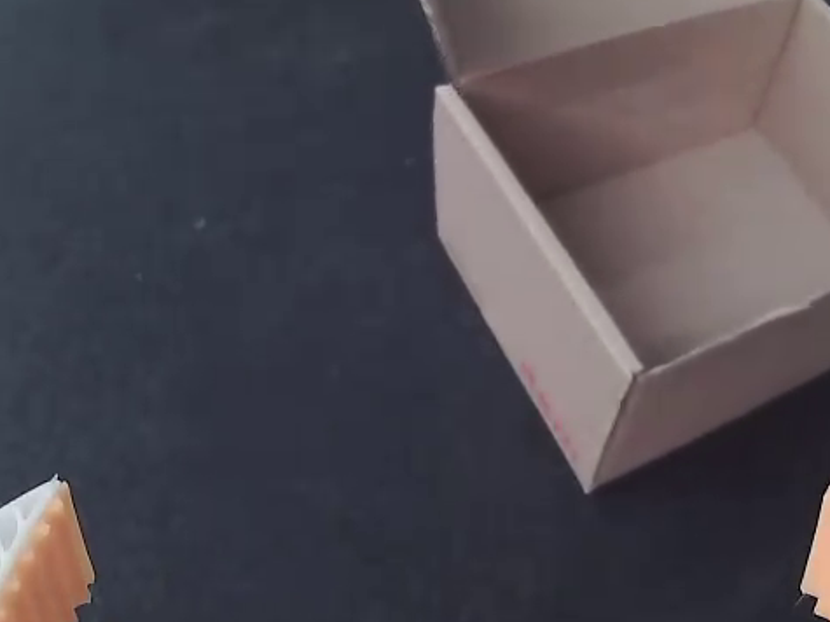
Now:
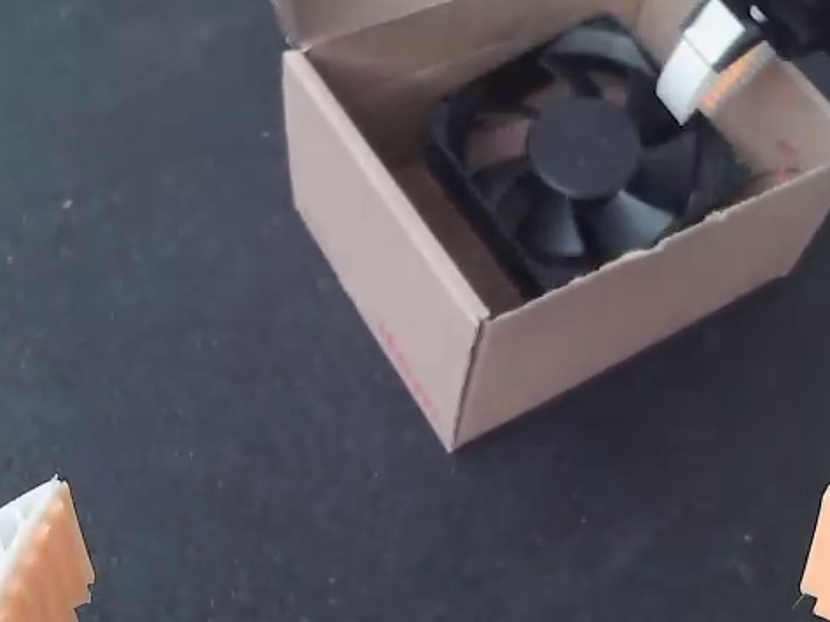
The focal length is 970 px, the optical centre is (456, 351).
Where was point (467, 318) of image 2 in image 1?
[620, 371]
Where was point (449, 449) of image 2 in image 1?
[587, 490]
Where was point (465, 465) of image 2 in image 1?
[601, 504]
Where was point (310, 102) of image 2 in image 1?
[462, 138]
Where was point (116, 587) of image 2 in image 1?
[243, 612]
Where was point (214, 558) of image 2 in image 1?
[345, 587]
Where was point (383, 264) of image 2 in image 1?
[532, 306]
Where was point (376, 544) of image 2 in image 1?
[509, 580]
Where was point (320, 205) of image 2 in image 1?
[467, 239]
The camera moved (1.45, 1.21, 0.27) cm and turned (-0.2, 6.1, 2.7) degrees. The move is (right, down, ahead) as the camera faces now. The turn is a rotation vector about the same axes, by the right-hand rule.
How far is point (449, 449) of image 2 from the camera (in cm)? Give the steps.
Same point in image 1: (587, 490)
Lens distortion: small
Without the rotation = (587, 490) rotated by (0.2, -6.1, -2.7) degrees = (489, 481)
Disparity in x = 489 - 449 = 40 px
Pixels from centre = 489 - 456 = 33 px
Depth = (focal length · move right - pixels from centre · move ahead) / disparity = (970 · 1.45 - 33 · 0.27) / 40 = (1406.5 - 8.91) / 40 = 1397.59 / 40 = 34.9 cm
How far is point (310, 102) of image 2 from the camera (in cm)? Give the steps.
Same point in image 1: (462, 138)
Lens distortion: too large to triangulate
Depth ≈ 31.3 cm
